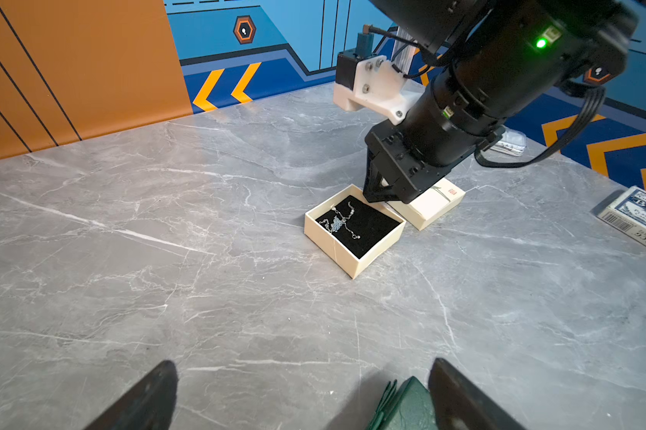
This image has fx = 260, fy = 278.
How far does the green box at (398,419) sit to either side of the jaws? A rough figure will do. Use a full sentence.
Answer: Centering the tool tip on the green box at (398,419) calls for a sideways translation of 0.06 meters to the right.
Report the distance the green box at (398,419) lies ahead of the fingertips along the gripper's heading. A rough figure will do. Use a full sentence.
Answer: Measured along the approach axis, the fingertips are short of the green box at (398,419) by 0.04 meters.
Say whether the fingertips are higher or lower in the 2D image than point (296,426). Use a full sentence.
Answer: In the 2D image, the fingertips appear higher than point (296,426).
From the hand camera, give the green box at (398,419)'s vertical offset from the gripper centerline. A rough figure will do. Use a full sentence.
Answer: From the hand camera's perspective, the green box at (398,419) is offset from the gripper centerline by 0.10 meters down.
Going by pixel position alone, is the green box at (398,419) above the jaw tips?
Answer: No.
